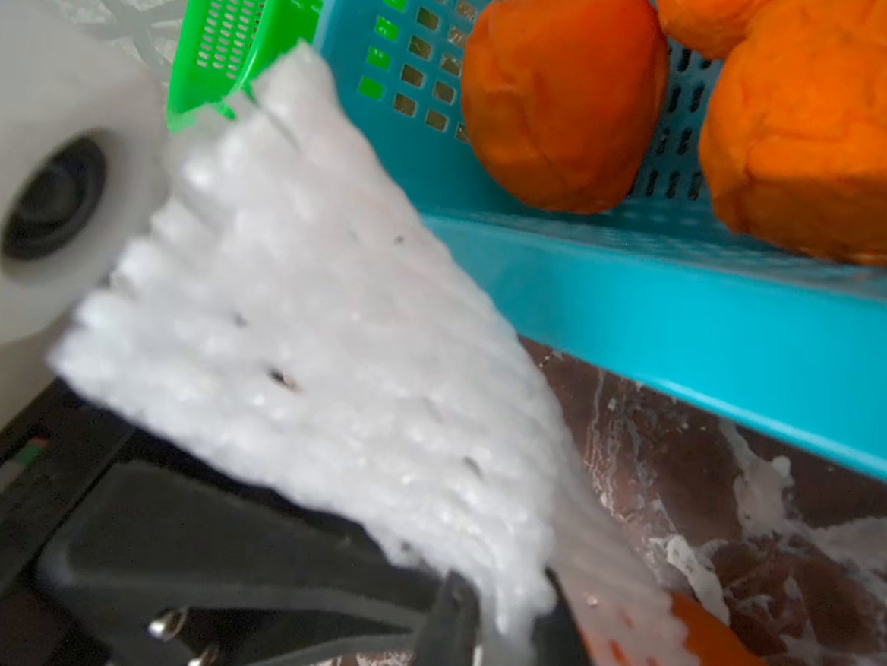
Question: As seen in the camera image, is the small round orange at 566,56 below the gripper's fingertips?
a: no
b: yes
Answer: a

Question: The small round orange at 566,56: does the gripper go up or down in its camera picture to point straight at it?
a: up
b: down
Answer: a

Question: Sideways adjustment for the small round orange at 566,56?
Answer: 19 millimeters to the right

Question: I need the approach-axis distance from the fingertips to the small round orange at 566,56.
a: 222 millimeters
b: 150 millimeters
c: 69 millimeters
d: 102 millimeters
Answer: d

